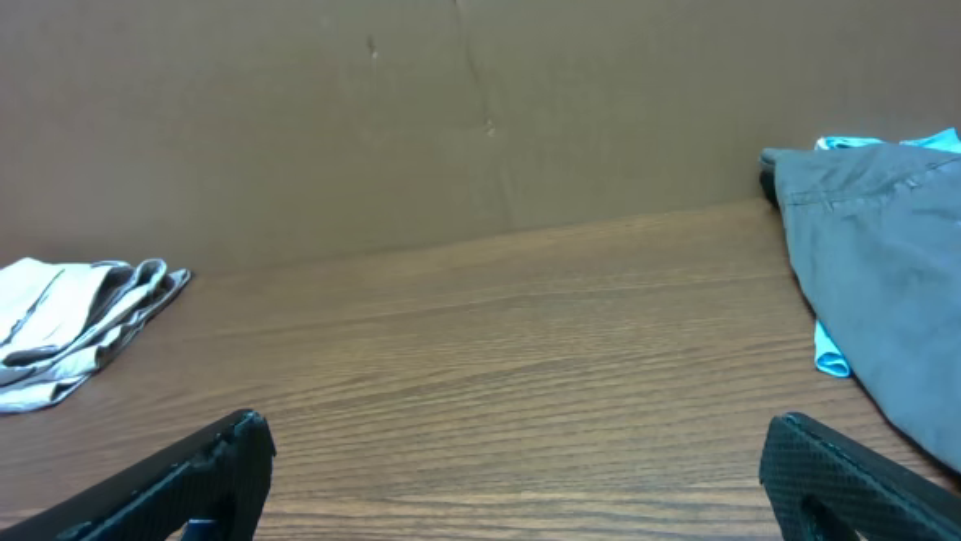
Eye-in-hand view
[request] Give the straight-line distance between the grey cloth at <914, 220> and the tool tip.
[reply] Straight-line range from the fingertips to the grey cloth at <914, 220>: 416 millimeters.
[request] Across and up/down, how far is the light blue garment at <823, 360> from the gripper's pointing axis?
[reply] The alignment correction needed for the light blue garment at <823, 360> in gripper coordinates is 201 millimeters right and 142 millimeters down.
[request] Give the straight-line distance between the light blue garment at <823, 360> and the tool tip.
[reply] Straight-line range from the fingertips to the light blue garment at <823, 360>: 325 millimeters.
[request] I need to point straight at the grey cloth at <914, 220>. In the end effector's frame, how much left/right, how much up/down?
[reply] Aligning the claw with the grey cloth at <914, 220> in the tool frame takes 291 millimeters right and 72 millimeters down.
